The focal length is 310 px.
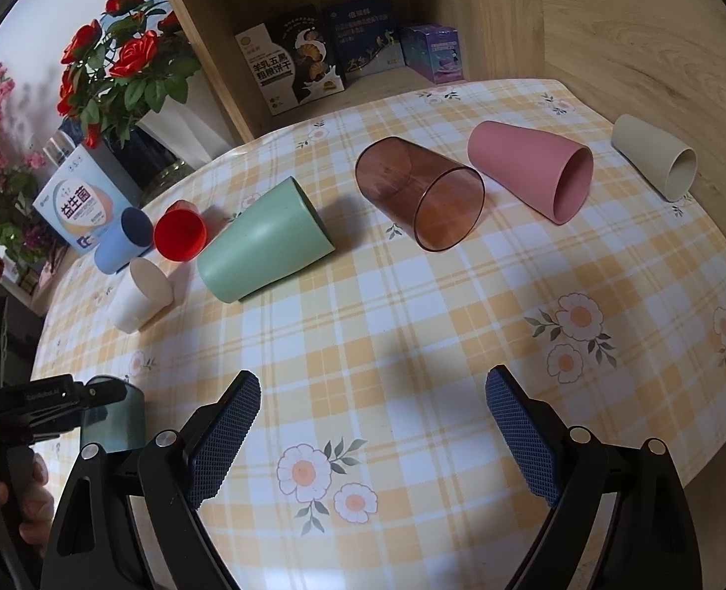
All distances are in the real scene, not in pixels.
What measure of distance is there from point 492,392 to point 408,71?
71.7 centimetres

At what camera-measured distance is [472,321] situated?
0.648ft

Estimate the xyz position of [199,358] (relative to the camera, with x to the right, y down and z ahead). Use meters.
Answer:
(-0.144, 0.056, 0.241)

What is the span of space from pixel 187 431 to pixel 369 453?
12.4 centimetres

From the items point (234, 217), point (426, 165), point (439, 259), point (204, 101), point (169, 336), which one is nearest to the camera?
point (426, 165)

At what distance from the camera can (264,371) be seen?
0.218 meters

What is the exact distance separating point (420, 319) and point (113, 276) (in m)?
0.486

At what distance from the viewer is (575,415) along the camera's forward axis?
14.3 centimetres

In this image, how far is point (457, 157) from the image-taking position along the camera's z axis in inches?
11.77

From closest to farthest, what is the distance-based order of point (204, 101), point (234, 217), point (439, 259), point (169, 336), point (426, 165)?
point (426, 165)
point (439, 259)
point (169, 336)
point (234, 217)
point (204, 101)

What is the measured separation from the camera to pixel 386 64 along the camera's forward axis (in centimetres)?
58.1

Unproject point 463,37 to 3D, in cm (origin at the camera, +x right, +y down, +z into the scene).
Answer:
(17.8, -46.8, 38.9)

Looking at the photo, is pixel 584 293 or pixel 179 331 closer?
pixel 584 293

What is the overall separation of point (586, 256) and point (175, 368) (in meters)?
0.370

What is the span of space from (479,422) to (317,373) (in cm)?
11.2

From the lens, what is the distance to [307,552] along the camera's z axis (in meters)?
0.140

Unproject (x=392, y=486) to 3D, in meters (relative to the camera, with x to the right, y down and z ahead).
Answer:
(0.016, 0.112, 0.154)

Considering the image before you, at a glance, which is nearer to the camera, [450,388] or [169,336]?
[450,388]

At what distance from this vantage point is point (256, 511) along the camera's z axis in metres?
0.160

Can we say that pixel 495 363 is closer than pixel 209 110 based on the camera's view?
Yes

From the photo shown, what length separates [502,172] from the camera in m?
0.231

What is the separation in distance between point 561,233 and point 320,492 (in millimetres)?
264

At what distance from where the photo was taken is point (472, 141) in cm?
24.6
